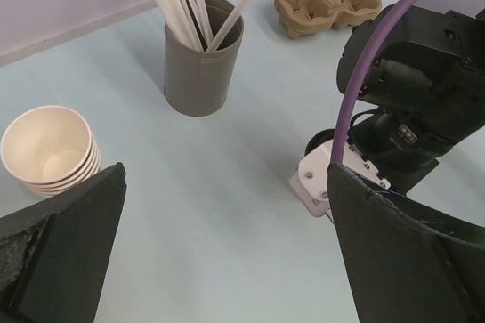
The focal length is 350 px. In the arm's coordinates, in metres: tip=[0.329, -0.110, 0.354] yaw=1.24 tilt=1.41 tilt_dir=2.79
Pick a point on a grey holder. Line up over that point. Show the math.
Grey holder: at (197, 76)
Going straight down, the gripper lands at: (190, 281)
Offset right in the image ~ -0.008 m, ignoring height (the point only appears right of the landing spot because of the viewpoint)
Offset up in the image ~ 0.240 m
Image right, in the arm's axes = (cos(yaw), sin(yaw)) = (cos(1.24), sin(1.24)) = (0.325, 0.946)
Image up, in the arm's axes = (-sin(yaw), cos(yaw)) = (-0.946, 0.325)
Move = offset right * image right + offset up * image up = -0.008 * (0.325, 0.946) + 0.240 * (-0.946, 0.325) = (-0.230, 0.070) m
New position = tip + move = (0.329, -0.110) + (-0.230, 0.070) = (0.099, -0.040) m
Length of the move = sqrt((-0.230)**2 + 0.070**2) = 0.240 m
Lined up before moving (within 0.02 m)? 0.240 >= 0.02, so no
